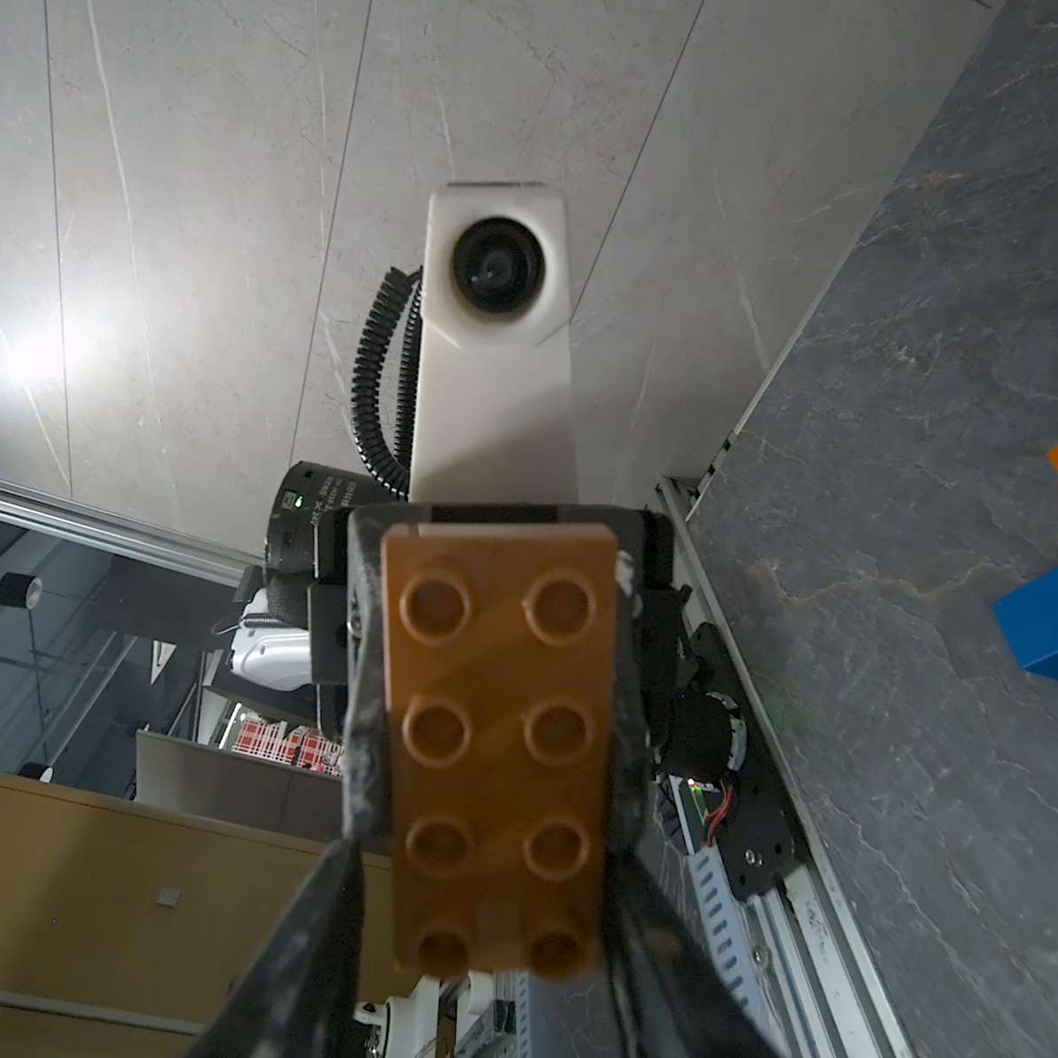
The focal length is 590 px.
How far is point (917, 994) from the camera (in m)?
0.292
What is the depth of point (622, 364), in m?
0.639
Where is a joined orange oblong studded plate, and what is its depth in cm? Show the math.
Pixel: (484, 879)
Edges: (390, 751), (607, 751)
Apparent span = 607 - 390 = 217 px
True span ≈ 2.9 cm
Distance = focal length · true span / apparent span = 590 · 2.9 / 217 = 7.9 cm
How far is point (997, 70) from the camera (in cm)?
40.1
